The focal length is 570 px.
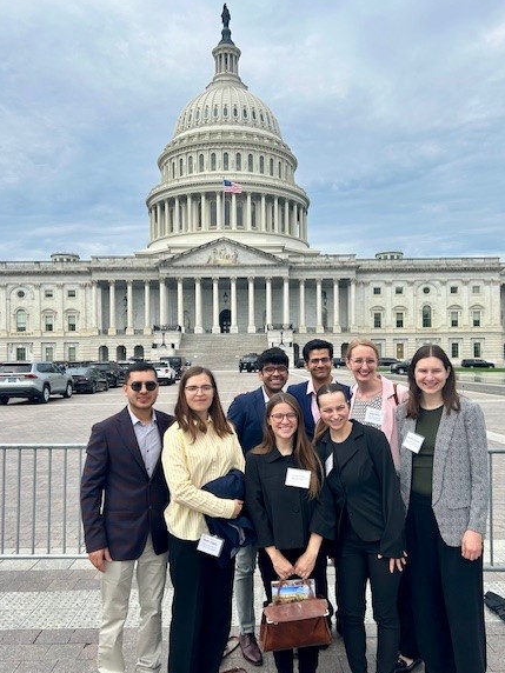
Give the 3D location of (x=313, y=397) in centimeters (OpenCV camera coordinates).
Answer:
(58, 58, 542)

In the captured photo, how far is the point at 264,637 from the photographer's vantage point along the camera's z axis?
150 inches

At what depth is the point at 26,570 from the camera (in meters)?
6.80

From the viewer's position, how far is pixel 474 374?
4290 centimetres

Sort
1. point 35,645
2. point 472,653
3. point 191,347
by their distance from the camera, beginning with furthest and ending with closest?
point 191,347, point 35,645, point 472,653

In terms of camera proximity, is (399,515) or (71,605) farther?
(71,605)

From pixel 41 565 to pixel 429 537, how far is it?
4889 millimetres

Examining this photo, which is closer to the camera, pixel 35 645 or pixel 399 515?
pixel 399 515

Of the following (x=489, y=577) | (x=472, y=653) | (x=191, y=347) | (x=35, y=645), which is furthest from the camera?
(x=191, y=347)

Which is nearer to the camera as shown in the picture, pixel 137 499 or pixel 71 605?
pixel 137 499

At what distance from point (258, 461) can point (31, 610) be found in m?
3.27

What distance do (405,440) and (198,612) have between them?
6.53ft

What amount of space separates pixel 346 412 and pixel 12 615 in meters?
3.98

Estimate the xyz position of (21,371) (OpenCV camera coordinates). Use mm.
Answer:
(-10952, 1675, 27311)

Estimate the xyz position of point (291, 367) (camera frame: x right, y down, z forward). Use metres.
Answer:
(4.39, 3.58, 64.49)

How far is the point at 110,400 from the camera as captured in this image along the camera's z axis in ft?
94.5

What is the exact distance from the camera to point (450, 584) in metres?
4.15

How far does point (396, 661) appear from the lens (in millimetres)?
4108

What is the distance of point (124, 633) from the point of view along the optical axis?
17.1ft

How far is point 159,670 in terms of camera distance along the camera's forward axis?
4442 mm

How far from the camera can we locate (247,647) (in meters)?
4.81

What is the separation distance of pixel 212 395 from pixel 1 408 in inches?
926

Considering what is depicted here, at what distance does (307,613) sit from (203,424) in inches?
58.7
